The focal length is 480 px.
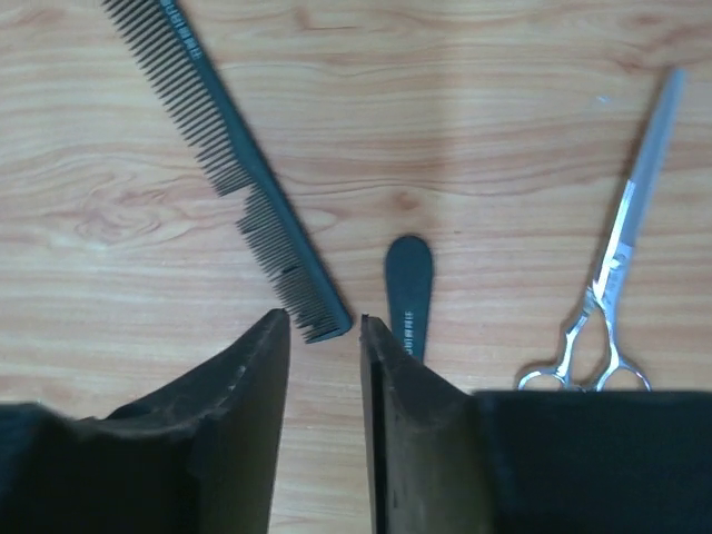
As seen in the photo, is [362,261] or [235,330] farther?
[235,330]

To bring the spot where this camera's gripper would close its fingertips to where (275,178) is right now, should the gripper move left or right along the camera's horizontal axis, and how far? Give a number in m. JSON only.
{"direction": "left", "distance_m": 0.025}

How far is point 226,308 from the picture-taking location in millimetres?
232

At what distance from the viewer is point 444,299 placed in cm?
21.5

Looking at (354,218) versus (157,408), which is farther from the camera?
(354,218)

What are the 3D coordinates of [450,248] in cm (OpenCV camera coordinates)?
(4.0, -0.8, 20.7)

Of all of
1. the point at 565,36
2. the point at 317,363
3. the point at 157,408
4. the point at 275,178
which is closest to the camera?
the point at 157,408

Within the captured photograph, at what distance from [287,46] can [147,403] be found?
15.6cm

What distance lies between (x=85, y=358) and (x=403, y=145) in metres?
0.203

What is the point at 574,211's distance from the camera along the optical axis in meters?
0.195

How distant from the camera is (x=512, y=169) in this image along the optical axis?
0.632 feet

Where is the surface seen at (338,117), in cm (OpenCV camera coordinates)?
(-0.7, -6.1, 19.5)

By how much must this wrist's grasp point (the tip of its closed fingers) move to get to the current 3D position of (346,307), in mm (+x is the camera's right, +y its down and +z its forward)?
(6, 2, 73)

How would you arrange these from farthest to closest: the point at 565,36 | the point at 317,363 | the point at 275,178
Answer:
the point at 317,363 > the point at 275,178 > the point at 565,36

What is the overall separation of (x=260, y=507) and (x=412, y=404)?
0.202 ft

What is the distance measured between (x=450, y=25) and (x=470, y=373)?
5.86 inches

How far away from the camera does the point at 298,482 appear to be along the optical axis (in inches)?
10.28

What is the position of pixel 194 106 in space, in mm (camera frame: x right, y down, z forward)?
(-69, -69, 201)

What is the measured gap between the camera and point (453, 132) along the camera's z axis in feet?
0.628

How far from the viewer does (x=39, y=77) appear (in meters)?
0.206

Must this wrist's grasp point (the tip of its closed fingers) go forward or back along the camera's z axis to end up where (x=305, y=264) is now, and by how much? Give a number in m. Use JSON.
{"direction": "forward", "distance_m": 0.067}

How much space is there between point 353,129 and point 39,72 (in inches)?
5.63

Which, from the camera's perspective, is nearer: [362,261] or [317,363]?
[362,261]

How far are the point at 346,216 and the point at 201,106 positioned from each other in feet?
0.254

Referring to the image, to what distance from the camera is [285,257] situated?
0.217 m

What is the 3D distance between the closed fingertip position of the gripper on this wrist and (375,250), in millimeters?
70

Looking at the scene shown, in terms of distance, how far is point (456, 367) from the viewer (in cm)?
22.5
